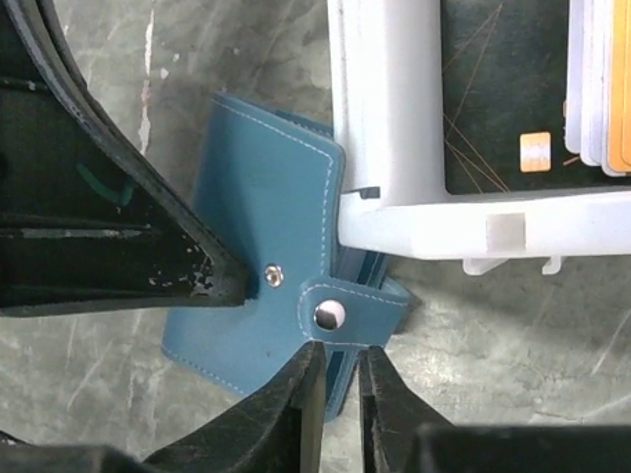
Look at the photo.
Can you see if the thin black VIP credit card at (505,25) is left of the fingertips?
No.
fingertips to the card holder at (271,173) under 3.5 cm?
No.
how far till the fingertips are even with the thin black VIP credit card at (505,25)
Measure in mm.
79 mm more.
